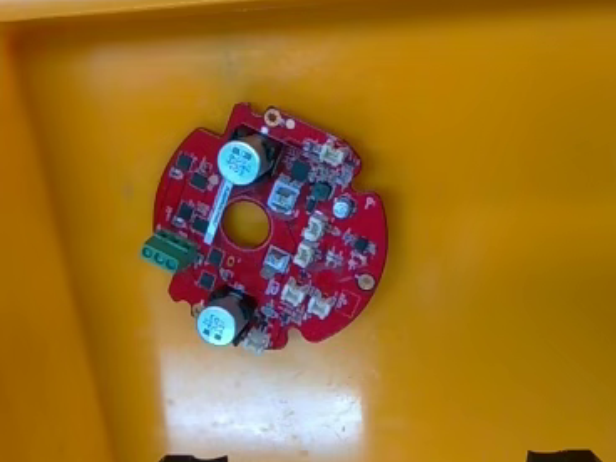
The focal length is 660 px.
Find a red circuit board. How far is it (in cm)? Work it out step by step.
Pixel: (347, 266)
Endpoints: (163, 177), (377, 284)
Span in the image = sqrt((377 - 163)^2 + (284 - 177)^2) = 239 px
Actual span ≈ 9.0 cm
Distance = focal length * actual span / span in the image = 660 * 9.0 / 239 = 24.9 cm
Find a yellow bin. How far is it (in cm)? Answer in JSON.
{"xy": [581, 121], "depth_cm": 24.0}
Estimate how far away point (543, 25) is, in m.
0.23
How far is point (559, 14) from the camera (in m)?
0.23
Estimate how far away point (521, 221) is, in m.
0.25
